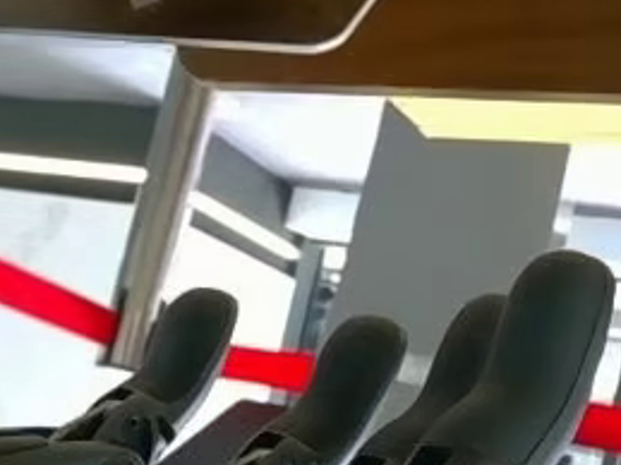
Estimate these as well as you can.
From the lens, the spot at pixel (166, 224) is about 141.2 cm away.
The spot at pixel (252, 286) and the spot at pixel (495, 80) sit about 364.8 cm from each other.
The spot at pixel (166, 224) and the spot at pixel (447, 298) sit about 51.7 cm from each other.
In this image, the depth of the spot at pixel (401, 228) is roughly 105.6 cm.
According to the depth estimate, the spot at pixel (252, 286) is 377.8 cm from the camera.
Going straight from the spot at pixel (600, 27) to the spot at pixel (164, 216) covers 129.4 cm.
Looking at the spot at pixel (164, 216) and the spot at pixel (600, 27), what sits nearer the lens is the spot at pixel (600, 27).
